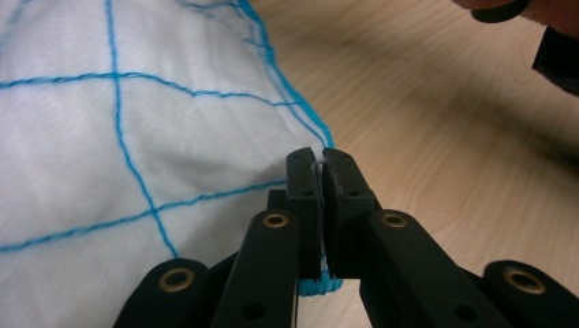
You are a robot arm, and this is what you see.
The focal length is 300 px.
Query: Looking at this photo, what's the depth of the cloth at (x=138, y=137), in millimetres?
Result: 98 mm
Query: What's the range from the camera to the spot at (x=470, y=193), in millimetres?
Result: 164 mm
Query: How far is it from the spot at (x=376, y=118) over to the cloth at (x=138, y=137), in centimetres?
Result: 12.6 cm
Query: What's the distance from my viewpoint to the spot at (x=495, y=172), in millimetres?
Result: 176 mm
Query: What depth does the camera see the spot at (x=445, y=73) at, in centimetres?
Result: 21.2 cm
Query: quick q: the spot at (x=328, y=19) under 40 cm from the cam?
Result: Yes
